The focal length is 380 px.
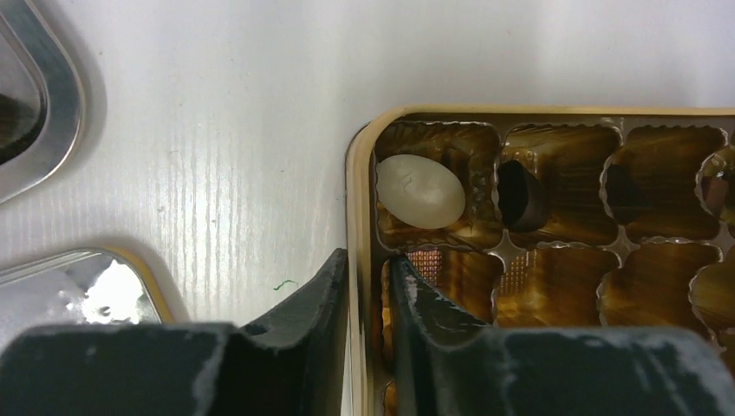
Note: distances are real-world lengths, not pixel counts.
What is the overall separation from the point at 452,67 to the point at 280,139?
3.23 inches

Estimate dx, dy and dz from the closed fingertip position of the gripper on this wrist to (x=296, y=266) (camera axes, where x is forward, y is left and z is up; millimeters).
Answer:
(20, 33, -7)

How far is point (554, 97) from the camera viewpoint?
17.5 centimetres

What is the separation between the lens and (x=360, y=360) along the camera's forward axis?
0.134m

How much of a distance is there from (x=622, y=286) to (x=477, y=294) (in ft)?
0.219

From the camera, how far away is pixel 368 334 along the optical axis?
0.132 m

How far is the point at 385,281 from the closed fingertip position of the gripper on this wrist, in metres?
0.019

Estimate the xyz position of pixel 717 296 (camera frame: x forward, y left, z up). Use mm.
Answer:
(150, -139, -35)

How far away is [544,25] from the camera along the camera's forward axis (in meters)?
0.169

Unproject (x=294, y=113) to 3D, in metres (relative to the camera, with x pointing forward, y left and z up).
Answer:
(0.159, 0.034, 0.041)

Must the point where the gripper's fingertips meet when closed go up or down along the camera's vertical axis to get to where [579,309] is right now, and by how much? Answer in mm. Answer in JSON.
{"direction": "down", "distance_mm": 25}

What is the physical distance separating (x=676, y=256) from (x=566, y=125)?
0.078 meters

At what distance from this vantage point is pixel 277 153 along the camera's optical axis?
16.1cm

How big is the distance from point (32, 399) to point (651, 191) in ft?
0.628

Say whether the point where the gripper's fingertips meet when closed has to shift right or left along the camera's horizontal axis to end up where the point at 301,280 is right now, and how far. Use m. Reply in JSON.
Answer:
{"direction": "left", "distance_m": 0.031}

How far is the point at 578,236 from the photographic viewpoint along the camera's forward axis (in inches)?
6.08

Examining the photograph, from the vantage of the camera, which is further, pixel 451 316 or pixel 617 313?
pixel 617 313

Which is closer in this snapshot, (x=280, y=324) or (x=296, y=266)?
(x=280, y=324)

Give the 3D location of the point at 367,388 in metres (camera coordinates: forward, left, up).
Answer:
(0.133, 0.002, -0.064)

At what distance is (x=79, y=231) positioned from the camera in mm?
154

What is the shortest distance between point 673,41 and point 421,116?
145 millimetres

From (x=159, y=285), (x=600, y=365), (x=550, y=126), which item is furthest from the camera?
(x=159, y=285)

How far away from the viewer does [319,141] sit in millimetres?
162

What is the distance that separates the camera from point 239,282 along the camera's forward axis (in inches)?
6.58

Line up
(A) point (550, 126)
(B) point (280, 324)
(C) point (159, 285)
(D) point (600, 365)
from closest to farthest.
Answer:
(D) point (600, 365), (B) point (280, 324), (A) point (550, 126), (C) point (159, 285)

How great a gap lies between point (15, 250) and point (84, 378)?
0.172 metres
